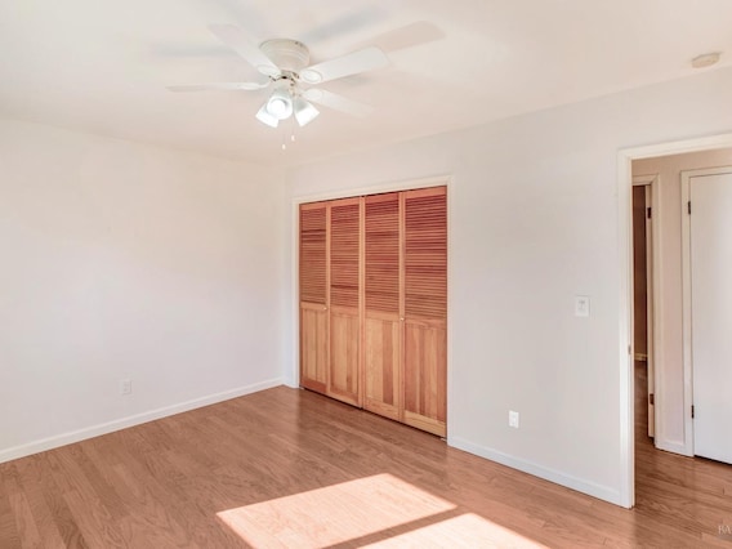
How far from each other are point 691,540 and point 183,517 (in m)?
2.64

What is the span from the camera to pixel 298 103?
6.80 ft

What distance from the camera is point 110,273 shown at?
328cm

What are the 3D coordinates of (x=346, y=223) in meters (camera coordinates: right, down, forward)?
(-0.20, -0.49, 3.94)

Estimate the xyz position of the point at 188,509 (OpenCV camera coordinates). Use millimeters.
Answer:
(-1016, 1346, 2310)

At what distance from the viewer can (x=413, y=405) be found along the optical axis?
3475mm

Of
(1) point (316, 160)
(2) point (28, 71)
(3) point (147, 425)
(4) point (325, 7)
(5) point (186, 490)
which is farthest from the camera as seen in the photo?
(1) point (316, 160)

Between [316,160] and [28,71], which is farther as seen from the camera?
[316,160]

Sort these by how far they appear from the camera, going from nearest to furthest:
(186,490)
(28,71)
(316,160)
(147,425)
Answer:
(28,71) < (186,490) < (147,425) < (316,160)

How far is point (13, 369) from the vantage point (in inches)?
111

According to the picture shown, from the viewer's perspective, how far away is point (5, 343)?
9.14 feet

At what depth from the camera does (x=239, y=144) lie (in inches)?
137

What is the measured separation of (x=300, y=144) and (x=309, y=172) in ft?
2.14

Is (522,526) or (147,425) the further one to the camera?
(147,425)

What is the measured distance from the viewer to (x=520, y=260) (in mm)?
2796

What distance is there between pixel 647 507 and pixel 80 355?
397 centimetres

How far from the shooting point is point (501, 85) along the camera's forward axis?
2.33 m

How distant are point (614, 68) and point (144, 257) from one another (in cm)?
356

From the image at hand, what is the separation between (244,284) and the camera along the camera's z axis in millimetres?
4212

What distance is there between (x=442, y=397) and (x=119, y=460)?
241 cm

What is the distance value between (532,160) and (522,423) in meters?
1.76

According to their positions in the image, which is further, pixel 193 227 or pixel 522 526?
pixel 193 227

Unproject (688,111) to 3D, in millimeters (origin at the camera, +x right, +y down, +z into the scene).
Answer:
(1708, -864, 2242)
